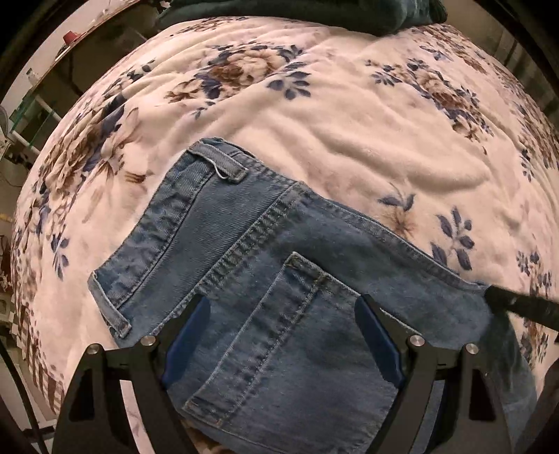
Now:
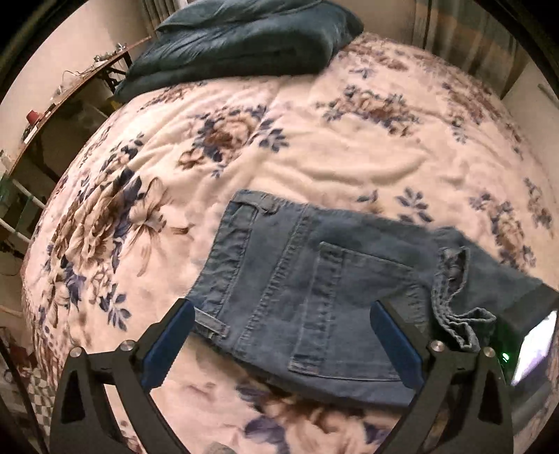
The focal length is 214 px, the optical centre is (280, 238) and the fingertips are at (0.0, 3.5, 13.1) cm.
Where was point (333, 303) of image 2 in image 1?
[278, 348]
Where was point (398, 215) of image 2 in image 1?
[431, 245]
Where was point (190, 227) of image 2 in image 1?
[148, 175]
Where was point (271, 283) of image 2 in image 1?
[196, 289]
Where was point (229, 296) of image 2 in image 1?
[143, 286]
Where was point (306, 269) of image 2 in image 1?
[254, 287]
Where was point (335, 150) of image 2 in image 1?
[372, 120]
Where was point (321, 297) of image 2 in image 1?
[265, 334]
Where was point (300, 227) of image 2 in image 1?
[267, 217]
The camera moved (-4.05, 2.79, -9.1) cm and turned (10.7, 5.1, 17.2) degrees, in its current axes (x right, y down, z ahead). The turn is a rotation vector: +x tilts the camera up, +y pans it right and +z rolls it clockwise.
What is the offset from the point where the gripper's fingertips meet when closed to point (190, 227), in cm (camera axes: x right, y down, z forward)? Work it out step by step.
Same point in image 1: (148, 175)
Lens distortion: too large to triangulate
Depth ≈ 26.3 cm
Right of the camera ≈ -11.8 cm
Down from the camera ≈ -1.5 cm
From the fingertips = (right, down, depth) − fingertips = (-11.8, -1.5, 26.3) − (0.0, 3.5, 13.1) = (-11.8, -5.0, 13.2) cm
Between the fingers? no
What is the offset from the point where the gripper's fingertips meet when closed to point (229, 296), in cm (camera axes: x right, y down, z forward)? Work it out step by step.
Same point in image 1: (143, 286)
Lens distortion: too large to triangulate
Depth ≈ 19.7 cm
Right of the camera ≈ -5.0 cm
Down from the camera ≈ 5.6 cm
From the fingertips = (right, down, depth) − fingertips = (-5.0, 5.6, 19.7) − (0.0, 3.5, 13.1) = (-5.0, 2.1, 6.6) cm
Between the fingers? no
